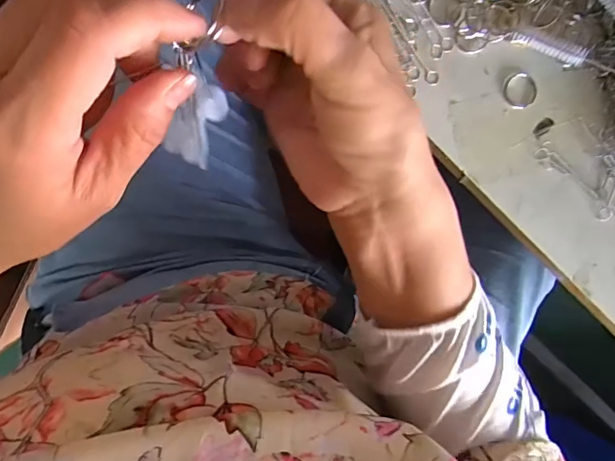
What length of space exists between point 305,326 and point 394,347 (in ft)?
0.268

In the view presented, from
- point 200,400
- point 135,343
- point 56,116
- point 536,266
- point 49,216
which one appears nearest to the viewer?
point 56,116

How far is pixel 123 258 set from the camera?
1.224 feet

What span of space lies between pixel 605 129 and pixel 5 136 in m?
0.373

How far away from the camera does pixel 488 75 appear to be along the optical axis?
32.2cm

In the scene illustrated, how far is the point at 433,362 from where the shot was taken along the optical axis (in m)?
0.229

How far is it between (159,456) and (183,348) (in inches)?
3.18

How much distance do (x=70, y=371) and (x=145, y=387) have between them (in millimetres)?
34

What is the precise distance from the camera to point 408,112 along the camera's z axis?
0.173 m

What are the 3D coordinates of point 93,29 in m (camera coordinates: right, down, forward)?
(-0.059, -0.056, 0.125)

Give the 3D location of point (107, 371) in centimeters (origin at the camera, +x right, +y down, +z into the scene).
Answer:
(-8.8, 6.2, 19.9)

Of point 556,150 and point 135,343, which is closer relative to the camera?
point 135,343

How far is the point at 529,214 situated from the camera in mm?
334

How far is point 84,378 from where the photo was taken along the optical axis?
19.4 cm

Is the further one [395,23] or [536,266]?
[536,266]

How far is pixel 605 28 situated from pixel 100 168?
35.8 centimetres

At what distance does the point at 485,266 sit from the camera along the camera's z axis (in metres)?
0.389

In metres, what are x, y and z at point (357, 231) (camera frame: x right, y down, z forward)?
(0.022, 0.000, 0.202)

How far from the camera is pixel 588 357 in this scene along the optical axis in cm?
98.1

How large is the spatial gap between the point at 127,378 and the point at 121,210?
0.211m

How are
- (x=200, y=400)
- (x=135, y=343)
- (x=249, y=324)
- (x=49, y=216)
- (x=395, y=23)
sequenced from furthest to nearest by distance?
(x=395, y=23) → (x=249, y=324) → (x=135, y=343) → (x=200, y=400) → (x=49, y=216)

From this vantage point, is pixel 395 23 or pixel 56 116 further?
pixel 395 23

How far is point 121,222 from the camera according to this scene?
0.378 meters
